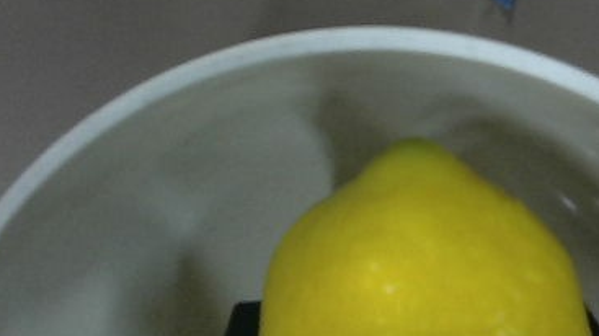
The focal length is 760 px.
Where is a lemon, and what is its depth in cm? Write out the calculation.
Location: (425, 331)
Opposite edges: (263, 299), (581, 299)
Size in the image = 581 − 263 = 318 px
True size ≈ 5.8 cm
Distance = focal length × true size / size in the image = 760 × 5.8 / 318 = 13.9 cm
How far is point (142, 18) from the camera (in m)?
0.187
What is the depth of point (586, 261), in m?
0.175
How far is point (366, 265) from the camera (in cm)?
13.2
